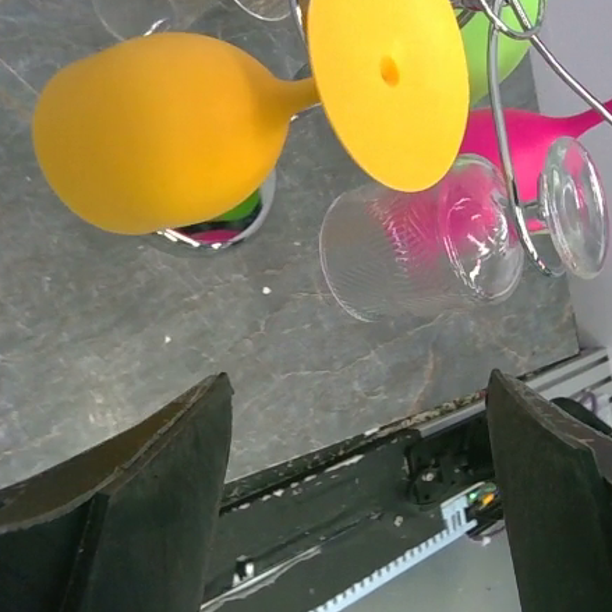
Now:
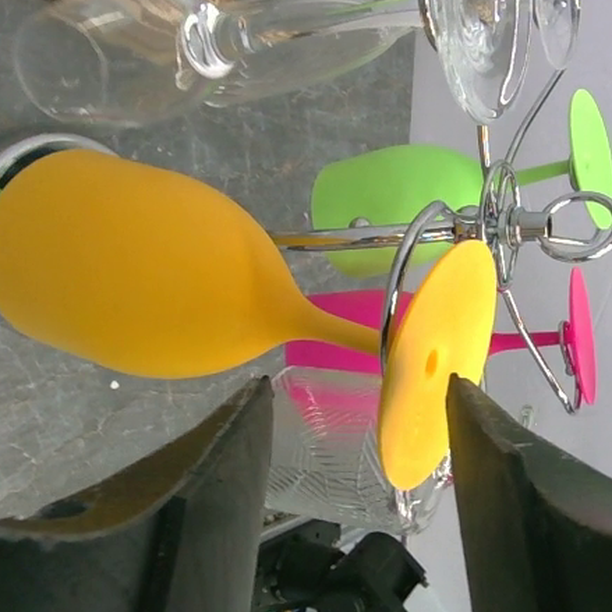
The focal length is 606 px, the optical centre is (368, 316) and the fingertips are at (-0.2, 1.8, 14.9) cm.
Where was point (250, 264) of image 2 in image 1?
[242, 74]
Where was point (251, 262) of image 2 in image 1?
[243, 73]
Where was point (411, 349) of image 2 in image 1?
[340, 46]
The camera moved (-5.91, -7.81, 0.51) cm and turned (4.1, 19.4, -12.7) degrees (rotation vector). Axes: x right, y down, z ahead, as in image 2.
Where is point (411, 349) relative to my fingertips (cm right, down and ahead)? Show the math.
Match in image 1: (340, 46)
Lens distortion: small
Corrected for the turn = (340, 46) rotated by (-4.1, -19.4, 12.7) degrees = (188, 60)
Parallax in y = 60 − 349 = -289 px
Pixels from centre = 60 − 316 = -256 px
Depth = (focal length × move down − pixels from centre × move ahead) / parallax = (606 × (-7.81) − (-256) × 0.51) / (-289) = (-4732.86 − (-130.56)) / (-289) = -4602.3 / (-289) = 15.9 cm
Right of the camera = (x − centre x) × depth / focal length = (411 − 368) × 15.9 / 606 = 1.1 cm
Down from the camera = (y − centre y) × depth / focal length = (349 − 316) × 15.9 / 606 = 0.9 cm
From the fingertips = (right, down, depth) − fingertips = (1.1, 0.9, 15.9) − (-0.2, 1.8, 14.9) = (1.3, -0.9, 1.0) cm
Would closing now pinch that exact spot? maybe
